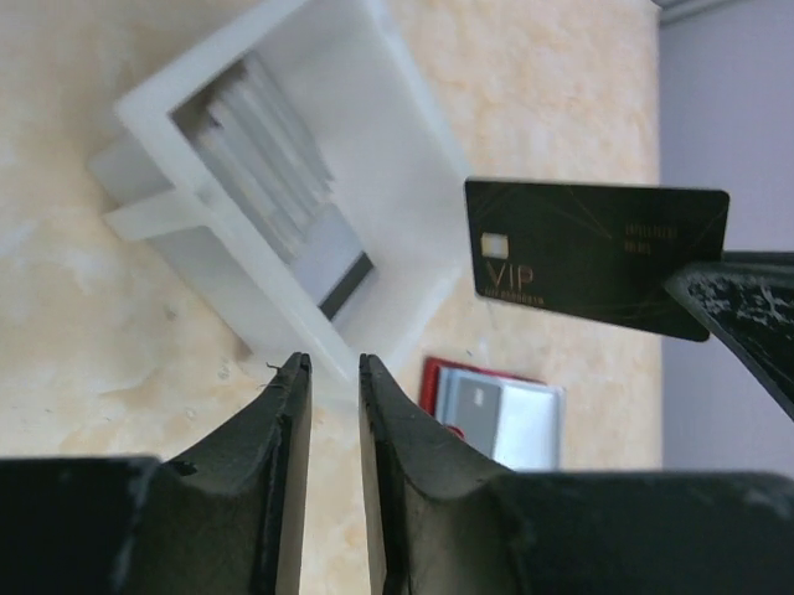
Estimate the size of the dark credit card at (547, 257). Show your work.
Real size ≈ 7.3 cm
Endpoints: (473, 254), (685, 264)
Apparent size = √((685 − 473)² + (264 − 254)²) = 212 px
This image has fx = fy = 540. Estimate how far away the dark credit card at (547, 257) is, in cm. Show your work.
Distance = focal length × real size / apparent size = 540 × 7.3 / 212 = 18.6 cm
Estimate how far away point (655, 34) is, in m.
0.647
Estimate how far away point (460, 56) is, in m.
0.381
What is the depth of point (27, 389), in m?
0.198
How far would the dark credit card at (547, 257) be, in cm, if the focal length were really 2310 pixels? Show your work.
Distance = focal length × real size / apparent size = 2310 × 7.3 / 212 = 79.5 cm
